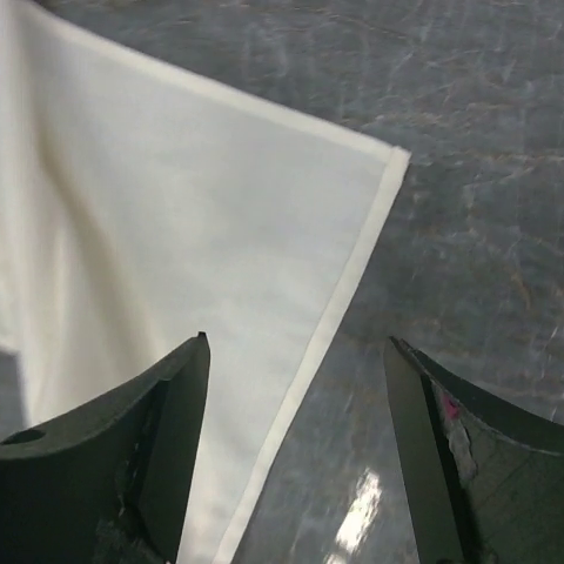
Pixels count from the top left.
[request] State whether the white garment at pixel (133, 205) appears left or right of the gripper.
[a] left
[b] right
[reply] [a]
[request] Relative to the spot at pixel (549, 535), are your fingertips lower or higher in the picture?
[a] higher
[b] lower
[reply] [a]
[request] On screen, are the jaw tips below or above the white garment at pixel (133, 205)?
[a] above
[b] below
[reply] [b]
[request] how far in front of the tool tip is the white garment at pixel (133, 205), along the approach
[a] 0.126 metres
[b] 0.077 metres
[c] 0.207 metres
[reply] [a]
